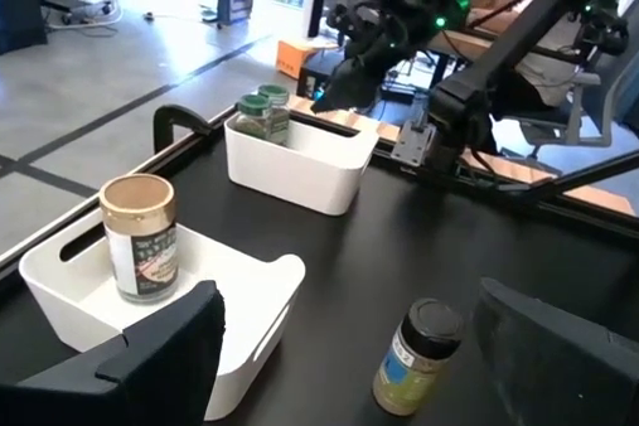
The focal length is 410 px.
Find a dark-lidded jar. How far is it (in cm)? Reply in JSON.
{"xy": [251, 124], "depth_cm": 54.7}
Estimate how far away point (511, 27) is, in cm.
60.6
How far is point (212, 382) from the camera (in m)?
0.095
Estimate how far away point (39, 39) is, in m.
3.189
